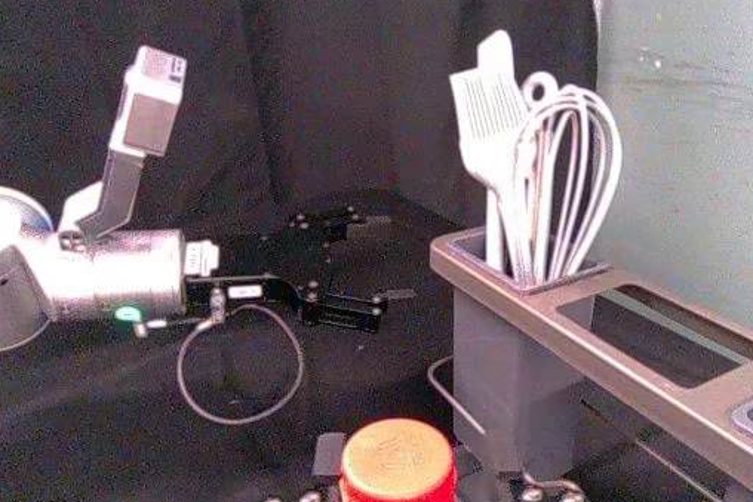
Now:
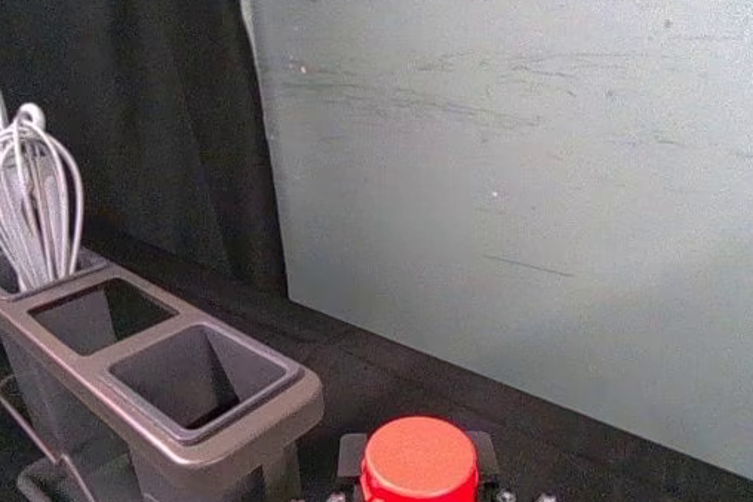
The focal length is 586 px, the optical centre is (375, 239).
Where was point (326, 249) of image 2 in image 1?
[639, 265]
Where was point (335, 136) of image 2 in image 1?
[684, 141]
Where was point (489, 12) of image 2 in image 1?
out of view
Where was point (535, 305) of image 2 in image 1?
out of view
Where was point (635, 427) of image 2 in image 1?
out of view
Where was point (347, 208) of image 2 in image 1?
[680, 223]
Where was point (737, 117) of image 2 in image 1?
out of view
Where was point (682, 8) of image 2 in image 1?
out of view
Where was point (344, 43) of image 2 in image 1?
[724, 34]
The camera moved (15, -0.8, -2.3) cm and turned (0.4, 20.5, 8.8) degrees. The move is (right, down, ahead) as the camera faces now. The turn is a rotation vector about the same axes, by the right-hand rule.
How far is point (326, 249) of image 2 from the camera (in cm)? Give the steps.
Match in image 1: (639, 265)
Lens distortion: small
Corrected for the turn = (639, 265) rotated by (-0.4, -20.5, -8.8) degrees = (415, 245)
Shift in x = 415 - 326 = 89 px
Pixels from centre = 415 - 375 = 40 px
Depth = (focal length * move right - pixels from centre * move ahead) / shift = (586 * 15 - 40 * (-2.3)) / 89 = (8790 - (-92)) / 89 = 8882 / 89 = 99.8 cm
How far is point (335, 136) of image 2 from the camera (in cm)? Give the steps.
Match in image 1: (684, 141)
Lens distortion: small
Corrected for the turn = (684, 141) rotated by (-0.4, -20.5, -8.8) degrees = (435, 129)
Shift in x = 435 - 335 = 100 px
Pixels from centre = 435 - 375 = 60 px
Depth = (focal length * move right - pixels from centre * move ahead) / shift = (586 * 15 - 60 * (-2.3)) / 100 = (8790 - (-138)) / 100 = 8928 / 100 = 89.3 cm
